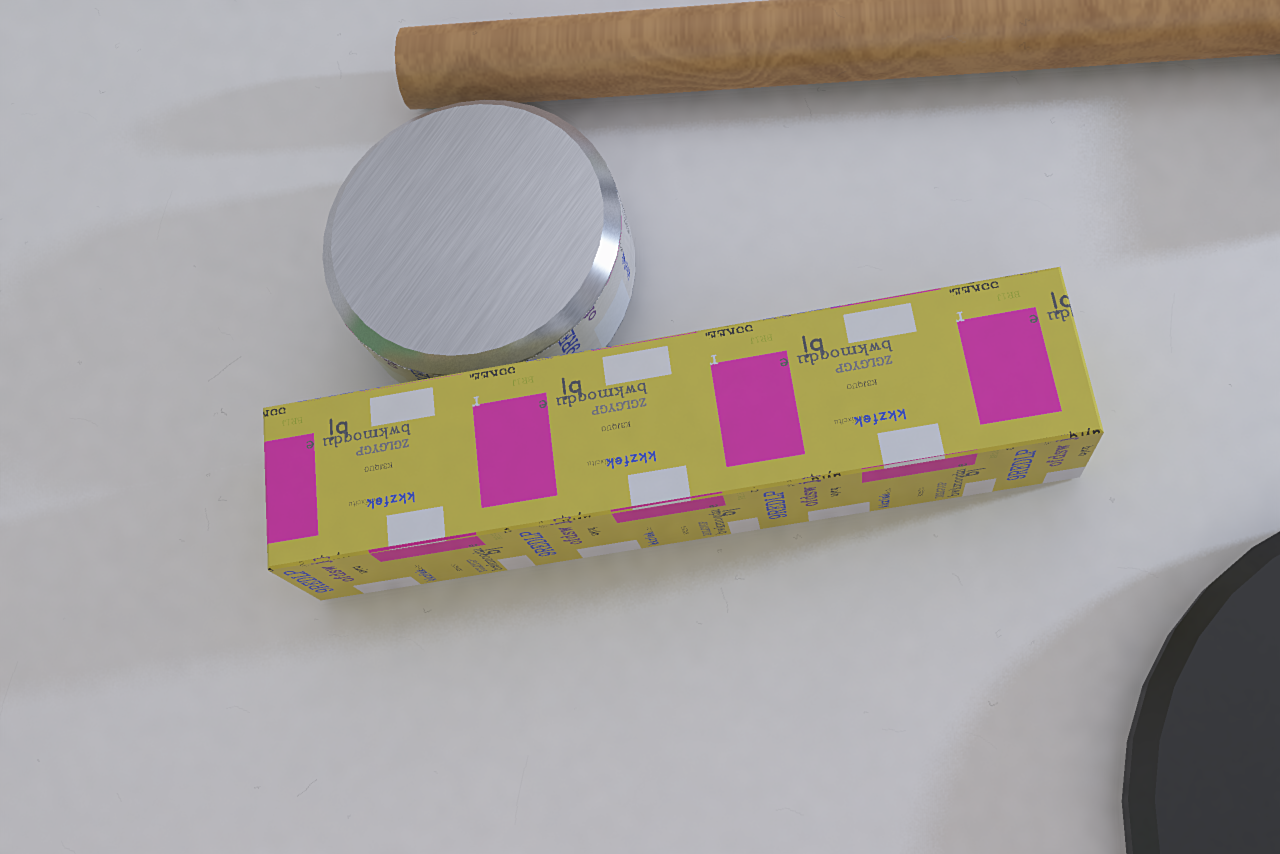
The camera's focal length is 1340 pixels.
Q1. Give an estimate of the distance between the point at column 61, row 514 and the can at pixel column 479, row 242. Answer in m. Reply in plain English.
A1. Somewhere around 0.151 m.

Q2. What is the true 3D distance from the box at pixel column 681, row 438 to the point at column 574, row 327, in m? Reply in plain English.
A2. Approximately 0.047 m.

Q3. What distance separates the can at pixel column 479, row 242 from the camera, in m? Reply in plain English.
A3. I'd say 0.366 m.

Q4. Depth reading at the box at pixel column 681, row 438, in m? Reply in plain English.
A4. 0.336 m, roughly.

